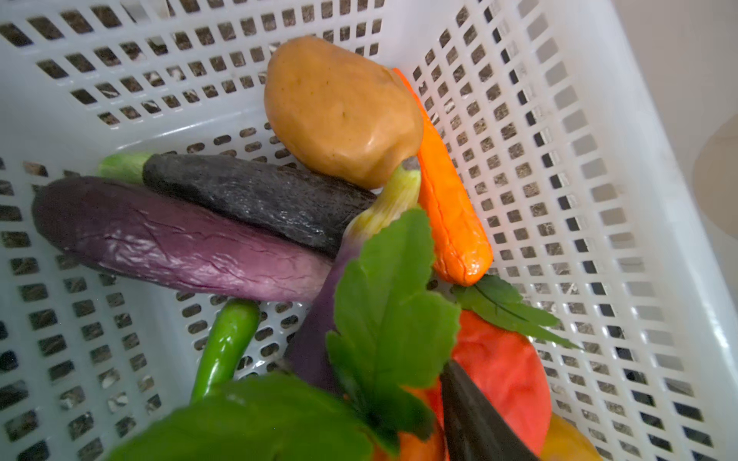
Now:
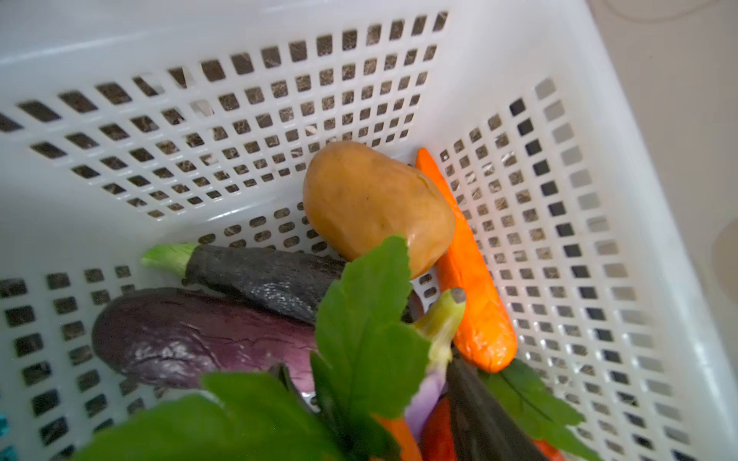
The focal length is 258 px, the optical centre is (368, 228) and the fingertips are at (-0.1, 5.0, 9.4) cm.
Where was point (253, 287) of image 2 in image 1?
[213, 185]
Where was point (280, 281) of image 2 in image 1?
[242, 179]
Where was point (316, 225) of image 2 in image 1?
[277, 126]
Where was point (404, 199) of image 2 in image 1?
[366, 84]
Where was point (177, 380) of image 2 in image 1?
[123, 264]
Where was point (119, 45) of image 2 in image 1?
out of view
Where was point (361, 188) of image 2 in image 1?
[320, 72]
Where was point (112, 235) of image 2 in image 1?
[58, 131]
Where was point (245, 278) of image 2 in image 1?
[205, 176]
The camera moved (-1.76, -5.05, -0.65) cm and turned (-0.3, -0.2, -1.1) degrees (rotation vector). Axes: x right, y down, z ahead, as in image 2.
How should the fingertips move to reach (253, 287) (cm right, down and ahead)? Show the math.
In image 1: (213, 185)
Lens distortion: small
Without the rotation = (213, 185) rotated by (0.3, 0.2, 1.1) degrees = (215, 181)
Parallax in y = 181 − 287 = -106 px
Pixels from centre = 181 − 228 = -47 px
Depth = (focal length × move down − pixels from centre × move ahead) / parallax = (258 × (-5.05) − (-47) × (-0.65)) / (-106) = (-1302.9 − 30.55) / (-106) = -1333.45 / (-106) = 12.6 cm
Right of the camera ≈ -5.6 cm
Down from the camera ≈ 2.7 cm
From the fingertips = (right, down, depth) − fingertips = (-5.6, 2.7, 12.6) − (-0.1, 5.0, 9.4) = (-5.5, -2.3, 3.2) cm
Would closing now pinch that exact spot? no
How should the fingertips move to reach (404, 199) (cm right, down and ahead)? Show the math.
In image 1: (366, 84)
Lens distortion: small
Without the rotation = (366, 84) rotated by (0.3, 0.2, 1.1) degrees = (370, 82)
Parallax in y = 82 − 199 = -117 px
Pixels from centre = 82 − 228 = -146 px
Depth = (focal length × move down − pixels from centre × move ahead) / parallax = (258 × (-5.05) − (-146) × (-0.65)) / (-117) = (-1302.9 − 94.9) / (-117) = -1397.8 / (-117) = 11.9 cm
Right of the camera = (x − centre x) × depth / focal length = (404 − 368) × 11.9 / 258 = 1.7 cm
Down from the camera = (y − centre y) × depth / focal length = (199 − 228) × 11.9 / 258 = -1.3 cm
From the fingertips = (right, down, depth) − fingertips = (1.7, -1.3, 11.9) − (-0.1, 5.0, 9.4) = (1.8, -6.3, 2.5) cm
Would closing now pinch that exact spot? no
